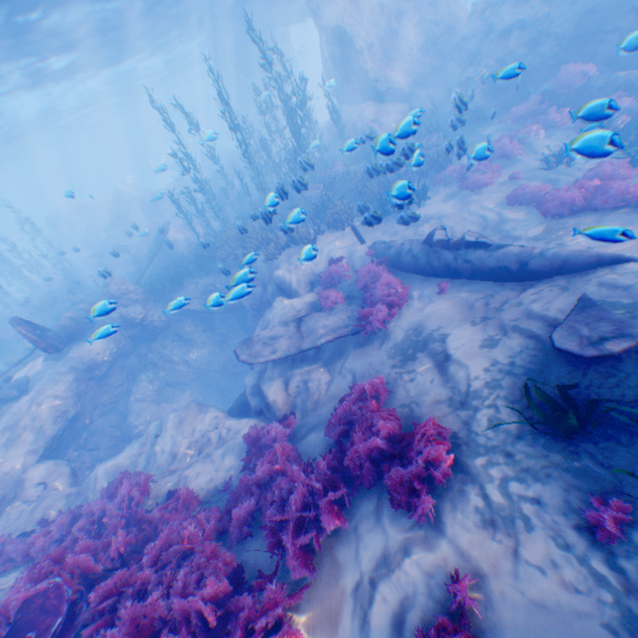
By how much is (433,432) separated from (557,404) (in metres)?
1.61

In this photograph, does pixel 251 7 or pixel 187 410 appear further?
pixel 251 7

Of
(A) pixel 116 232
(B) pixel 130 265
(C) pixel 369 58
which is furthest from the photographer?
(A) pixel 116 232

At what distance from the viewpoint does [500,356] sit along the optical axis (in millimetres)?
5443

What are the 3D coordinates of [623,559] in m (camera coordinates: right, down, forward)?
(2.82, 2.22, 2.96)

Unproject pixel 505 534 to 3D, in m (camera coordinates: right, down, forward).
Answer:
(2.07, 2.38, 3.55)

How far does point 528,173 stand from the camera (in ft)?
40.8

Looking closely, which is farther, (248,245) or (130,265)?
(130,265)

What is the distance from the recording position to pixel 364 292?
33.4 feet

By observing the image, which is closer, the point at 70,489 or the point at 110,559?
the point at 110,559

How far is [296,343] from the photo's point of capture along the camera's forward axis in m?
8.85

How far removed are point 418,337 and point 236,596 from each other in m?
5.67

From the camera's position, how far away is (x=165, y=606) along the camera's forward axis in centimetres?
429

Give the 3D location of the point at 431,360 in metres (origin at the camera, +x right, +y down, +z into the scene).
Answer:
(2.28, 0.83, 6.49)

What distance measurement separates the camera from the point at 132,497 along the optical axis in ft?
25.0

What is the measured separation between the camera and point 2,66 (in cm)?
1818

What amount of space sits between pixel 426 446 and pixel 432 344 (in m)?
2.86

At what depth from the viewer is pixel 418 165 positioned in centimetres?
770

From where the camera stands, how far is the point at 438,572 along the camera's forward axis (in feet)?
11.9

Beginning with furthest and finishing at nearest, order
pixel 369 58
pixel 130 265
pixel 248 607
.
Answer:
1. pixel 130 265
2. pixel 369 58
3. pixel 248 607

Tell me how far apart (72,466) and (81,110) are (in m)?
44.5

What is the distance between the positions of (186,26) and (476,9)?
23361 millimetres

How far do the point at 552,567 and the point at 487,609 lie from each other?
78 centimetres
